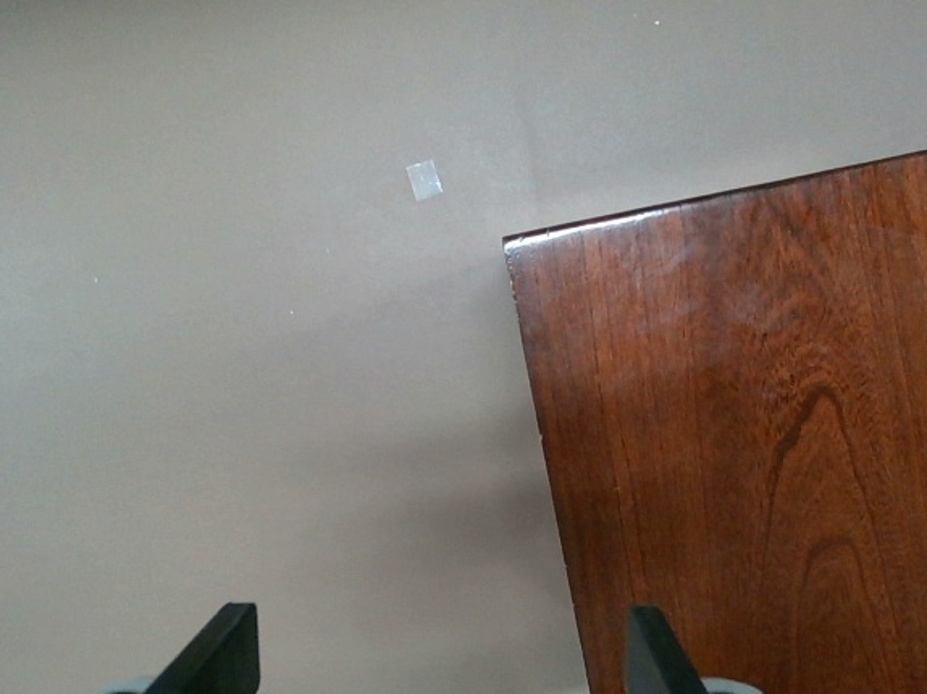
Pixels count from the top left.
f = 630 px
1. Work out how far left or right the mahogany box at (769, 457) is from the claw. Use cm. Round it.
17 cm to the right.
2. The mahogany box at (769, 457) — how far ahead of the fingertips along the approach axis (cm)? Round it.
19 cm.
